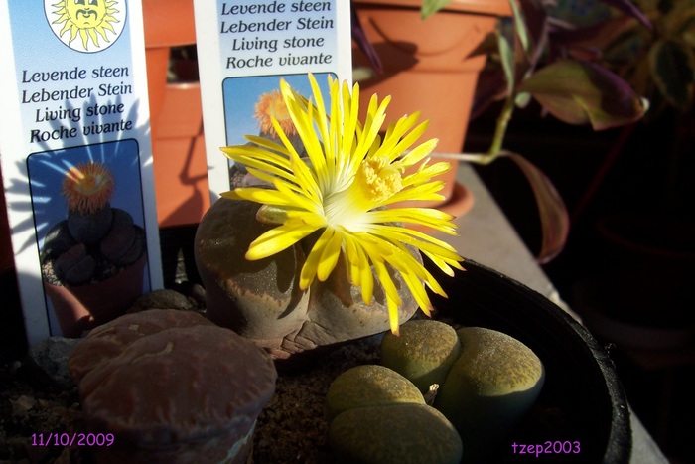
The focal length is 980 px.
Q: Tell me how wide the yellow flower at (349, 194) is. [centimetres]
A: around 3.7 cm
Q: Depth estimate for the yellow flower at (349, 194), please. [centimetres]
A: around 16.3 cm
